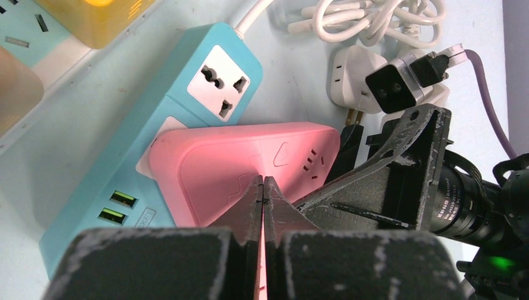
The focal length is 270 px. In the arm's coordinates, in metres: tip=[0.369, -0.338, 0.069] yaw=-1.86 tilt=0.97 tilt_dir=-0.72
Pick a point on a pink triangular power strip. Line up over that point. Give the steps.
Pink triangular power strip: pixel (249, 156)
Going straight down, the gripper lands at: (222, 174)
Offset right in the picture ~ -0.008 m, after correcting for the viewing angle (in raw pixels, the point is right of the landing spot)
Offset up in the picture ~ 0.016 m
Picture right, in the arm's axes = (cos(yaw), sin(yaw)) = (cos(-1.86), sin(-1.86)) = (-0.285, -0.958)
Picture up, in the arm's axes = (-sin(yaw), cos(yaw)) = (0.958, -0.285)
Move = offset right * picture right + offset up * picture up = -0.008 * (-0.285, -0.958) + 0.016 * (0.958, -0.285) = (0.018, 0.003) m
Goal = tip + move = (0.369, -0.338) + (0.018, 0.003) = (0.387, -0.335) m
Distance to move = sqrt(0.018**2 + 0.003**2) = 0.018 m
Lined up before the move (within 0.02 m)? 0.018 < 0.02, so yes
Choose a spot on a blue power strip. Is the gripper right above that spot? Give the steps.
Blue power strip: pixel (187, 105)
Going straight down, the gripper lands at: (222, 174)
Offset right in the picture ~ -0.035 m
Offset up in the picture ~ 0.045 m
Picture right, in the arm's axes = (cos(yaw), sin(yaw)) = (cos(-1.86), sin(-1.86)) = (-0.285, -0.958)
Picture up, in the arm's axes = (-sin(yaw), cos(yaw)) = (0.958, -0.285)
Move = offset right * picture right + offset up * picture up = -0.035 * (-0.285, -0.958) + 0.045 * (0.958, -0.285) = (0.053, 0.021) m
Goal = tip + move = (0.369, -0.338) + (0.053, 0.021) = (0.422, -0.317) m
Distance to move = sqrt(0.053**2 + 0.021**2) = 0.057 m
Lined up (within 0.02 m)? 0.057 >= 0.02, so no
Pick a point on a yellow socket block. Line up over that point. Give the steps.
Yellow socket block: pixel (100, 18)
Going straight down, the gripper lands at: (222, 174)
Offset right in the picture ~ -0.077 m
Offset up in the picture ~ 0.068 m
Picture right, in the arm's axes = (cos(yaw), sin(yaw)) = (cos(-1.86), sin(-1.86)) = (-0.285, -0.958)
Picture up, in the arm's axes = (-sin(yaw), cos(yaw)) = (0.958, -0.285)
Move = offset right * picture right + offset up * picture up = -0.077 * (-0.285, -0.958) + 0.068 * (0.958, -0.285) = (0.087, 0.054) m
Goal = tip + move = (0.369, -0.338) + (0.087, 0.054) = (0.456, -0.284) m
Distance to move = sqrt(0.087**2 + 0.054**2) = 0.102 m
Lined up before the move (within 0.02 m)? 0.102 >= 0.02, so no
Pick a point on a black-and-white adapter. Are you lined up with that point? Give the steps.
Black-and-white adapter: pixel (395, 84)
Going straight down, the gripper lands at: (222, 174)
Offset right in the picture ~ 0.126 m
Offset up in the picture ~ 0.070 m
Picture right, in the arm's axes = (cos(yaw), sin(yaw)) = (cos(-1.86), sin(-1.86)) = (-0.285, -0.958)
Picture up, in the arm's axes = (-sin(yaw), cos(yaw)) = (0.958, -0.285)
Move = offset right * picture right + offset up * picture up = 0.126 * (-0.285, -0.958) + 0.070 * (0.958, -0.285) = (0.031, -0.141) m
Goal = tip + move = (0.369, -0.338) + (0.031, -0.141) = (0.400, -0.479) m
Distance to move = sqrt(0.031**2 + (-0.141)**2) = 0.144 m
Lined up (within 0.02 m)? 0.144 >= 0.02, so no
